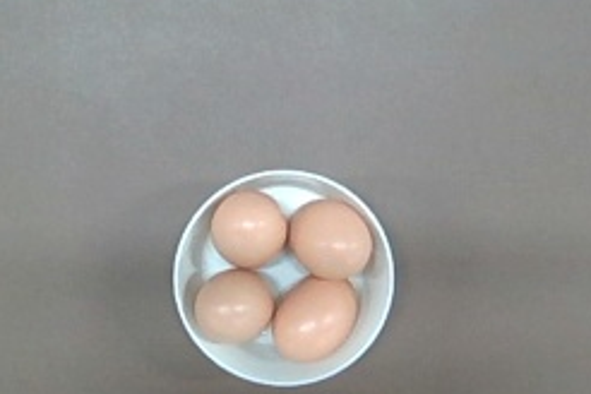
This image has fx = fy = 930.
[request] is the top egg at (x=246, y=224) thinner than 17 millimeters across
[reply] Nope.
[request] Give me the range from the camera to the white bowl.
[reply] 523 millimeters.
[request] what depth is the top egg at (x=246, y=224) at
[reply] 494 millimeters.
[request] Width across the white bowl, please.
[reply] 121 millimeters.
